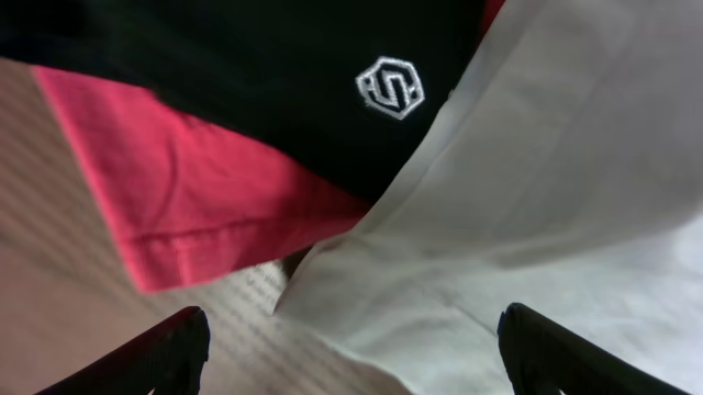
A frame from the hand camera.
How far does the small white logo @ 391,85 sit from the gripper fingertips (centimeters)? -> 6.9 centimeters.
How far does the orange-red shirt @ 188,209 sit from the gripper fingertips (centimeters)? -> 6.5 centimeters.
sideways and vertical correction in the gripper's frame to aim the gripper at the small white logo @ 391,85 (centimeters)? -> Right: 1.2 centimeters / up: 5.6 centimeters.
